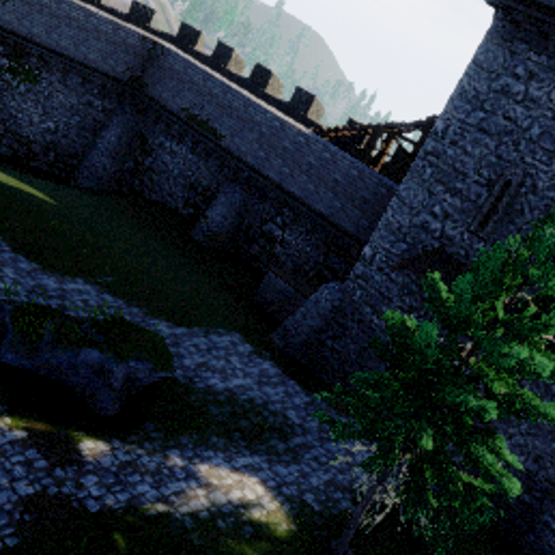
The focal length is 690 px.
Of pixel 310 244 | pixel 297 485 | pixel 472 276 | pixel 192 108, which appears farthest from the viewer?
pixel 192 108

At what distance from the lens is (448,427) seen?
14062mm

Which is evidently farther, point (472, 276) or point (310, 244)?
point (310, 244)

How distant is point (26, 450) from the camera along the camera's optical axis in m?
15.2

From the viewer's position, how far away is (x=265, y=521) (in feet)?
55.6

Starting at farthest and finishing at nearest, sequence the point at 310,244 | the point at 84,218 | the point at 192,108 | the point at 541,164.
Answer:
the point at 192,108 > the point at 310,244 > the point at 84,218 > the point at 541,164

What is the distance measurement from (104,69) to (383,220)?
18.3m

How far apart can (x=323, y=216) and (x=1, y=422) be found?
671 inches

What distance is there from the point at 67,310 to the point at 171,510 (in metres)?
7.91

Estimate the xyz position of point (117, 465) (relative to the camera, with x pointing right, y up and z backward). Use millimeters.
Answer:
(-3777, -4417, -16064)

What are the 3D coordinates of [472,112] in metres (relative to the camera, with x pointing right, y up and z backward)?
(6.27, 5.32, -22.45)

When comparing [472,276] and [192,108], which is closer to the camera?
[472,276]

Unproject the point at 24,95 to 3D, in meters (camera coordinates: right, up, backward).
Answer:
(-13.14, 9.44, -35.25)

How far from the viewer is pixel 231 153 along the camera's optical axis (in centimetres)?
3191

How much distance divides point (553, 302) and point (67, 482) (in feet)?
36.2

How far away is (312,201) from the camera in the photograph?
96.9 feet

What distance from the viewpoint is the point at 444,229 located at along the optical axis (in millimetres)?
23125

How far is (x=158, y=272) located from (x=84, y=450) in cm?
1148

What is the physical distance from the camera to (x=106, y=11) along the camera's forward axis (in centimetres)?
3733

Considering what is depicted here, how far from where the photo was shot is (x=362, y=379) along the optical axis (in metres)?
14.3

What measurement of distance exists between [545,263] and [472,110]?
9908 millimetres

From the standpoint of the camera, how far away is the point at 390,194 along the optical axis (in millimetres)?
27507

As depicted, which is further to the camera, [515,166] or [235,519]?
[515,166]
